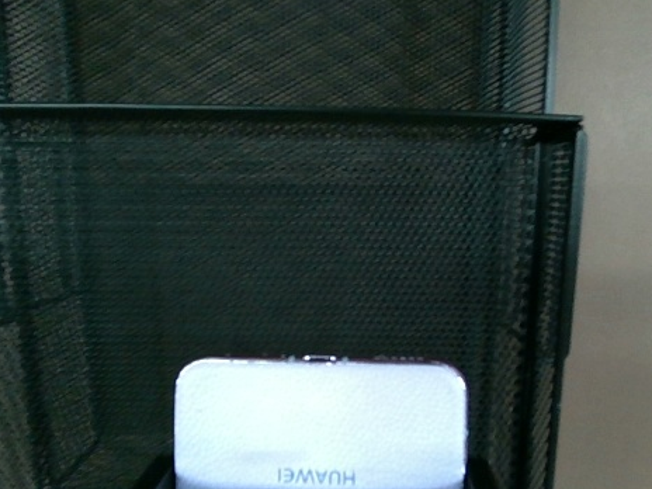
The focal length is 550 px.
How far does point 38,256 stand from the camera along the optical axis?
11.71 inches

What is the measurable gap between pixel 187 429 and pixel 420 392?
0.204 feet

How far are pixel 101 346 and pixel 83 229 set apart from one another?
0.245ft

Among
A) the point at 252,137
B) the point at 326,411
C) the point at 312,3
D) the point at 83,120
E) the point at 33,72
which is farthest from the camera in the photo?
the point at 312,3

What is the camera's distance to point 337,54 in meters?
0.323

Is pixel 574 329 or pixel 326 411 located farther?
pixel 574 329

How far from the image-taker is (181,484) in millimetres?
140

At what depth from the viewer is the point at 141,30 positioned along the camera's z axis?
0.327m

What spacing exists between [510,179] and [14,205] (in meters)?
0.238

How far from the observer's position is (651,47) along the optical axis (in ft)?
1.036

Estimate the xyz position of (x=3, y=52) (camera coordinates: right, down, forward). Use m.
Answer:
(-0.153, -0.091, 0.273)

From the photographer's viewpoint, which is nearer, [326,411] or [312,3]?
[326,411]

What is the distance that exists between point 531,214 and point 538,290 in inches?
1.17

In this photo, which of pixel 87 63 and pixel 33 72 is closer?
pixel 33 72

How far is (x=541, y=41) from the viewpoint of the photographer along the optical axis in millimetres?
207

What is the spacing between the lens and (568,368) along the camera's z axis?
33.9 cm

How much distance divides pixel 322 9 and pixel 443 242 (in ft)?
0.503

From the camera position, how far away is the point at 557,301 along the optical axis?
0.194 meters

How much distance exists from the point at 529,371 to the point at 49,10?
1.018 ft

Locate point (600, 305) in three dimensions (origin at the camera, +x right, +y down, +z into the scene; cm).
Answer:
(17.5, 3.9, 33.4)

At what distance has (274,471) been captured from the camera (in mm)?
139

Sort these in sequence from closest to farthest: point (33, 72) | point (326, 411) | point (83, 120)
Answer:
point (326, 411)
point (83, 120)
point (33, 72)

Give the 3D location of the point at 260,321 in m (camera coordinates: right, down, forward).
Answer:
(-0.041, 0.049, 0.344)
